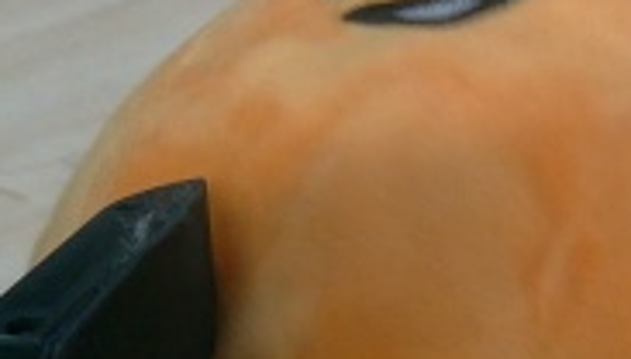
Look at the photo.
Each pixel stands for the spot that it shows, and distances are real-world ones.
From the point at (174,205) to the point at (146,36) it is sixteen centimetres.
Going straight from the point at (74,143) to the point at (146,264) covers fifteen centimetres.
The point at (146,36) is at a depth of twenty-five centimetres.
The point at (67,132) appears at a camera distance of twenty-four centimetres.
From the viewpoint of this photo, the point at (25,336) is seven centimetres away.
Out of the point at (146,264) and the point at (39,343), closest to the camera is the point at (39,343).
The estimated depth of the point at (74,143) from the camera is twenty-four centimetres.
In this image, the depth of the point at (174,205) is roughly eleven centimetres.
